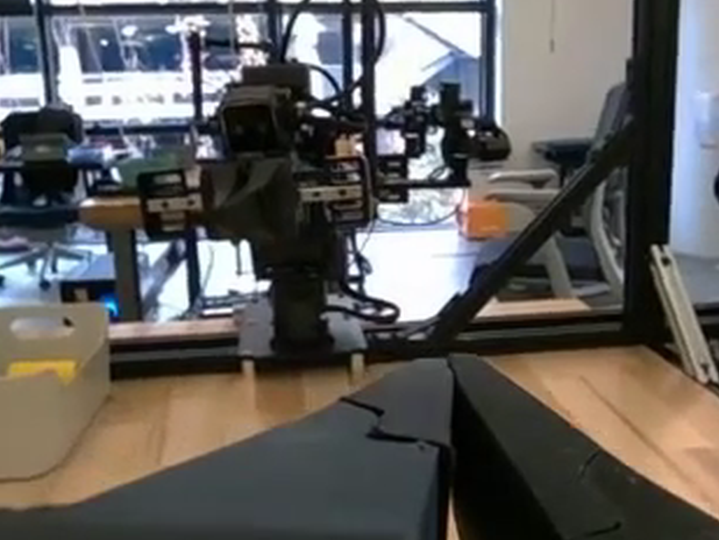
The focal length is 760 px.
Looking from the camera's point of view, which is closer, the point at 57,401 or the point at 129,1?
the point at 57,401

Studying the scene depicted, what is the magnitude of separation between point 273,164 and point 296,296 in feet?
0.683

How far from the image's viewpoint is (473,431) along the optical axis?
8.2 centimetres

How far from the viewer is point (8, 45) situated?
13.084ft

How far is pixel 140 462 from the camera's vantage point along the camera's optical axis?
577 millimetres

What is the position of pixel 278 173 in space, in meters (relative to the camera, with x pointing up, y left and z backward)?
(0.073, 0.061, -0.571)

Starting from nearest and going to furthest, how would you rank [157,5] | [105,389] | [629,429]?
[629,429], [105,389], [157,5]

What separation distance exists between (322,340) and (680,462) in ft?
1.161

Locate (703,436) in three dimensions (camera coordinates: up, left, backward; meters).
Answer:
(-0.131, -0.272, -0.590)

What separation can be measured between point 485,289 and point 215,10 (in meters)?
3.736

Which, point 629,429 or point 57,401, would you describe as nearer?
point 57,401

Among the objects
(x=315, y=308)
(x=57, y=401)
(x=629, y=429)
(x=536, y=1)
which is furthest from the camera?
(x=536, y=1)

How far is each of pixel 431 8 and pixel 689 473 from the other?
4261mm

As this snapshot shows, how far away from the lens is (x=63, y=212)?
369.4cm

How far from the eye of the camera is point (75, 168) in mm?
3662

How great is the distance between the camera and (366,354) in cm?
76.8

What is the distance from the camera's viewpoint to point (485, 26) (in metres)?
4.441

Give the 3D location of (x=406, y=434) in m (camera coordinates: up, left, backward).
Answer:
(-0.017, -0.005, -0.078)

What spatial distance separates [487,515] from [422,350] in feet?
2.308

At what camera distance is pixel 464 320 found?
0.782 metres

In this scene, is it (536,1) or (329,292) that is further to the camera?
(536,1)

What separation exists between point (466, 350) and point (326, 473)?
0.732m

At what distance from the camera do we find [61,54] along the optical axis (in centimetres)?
399.1
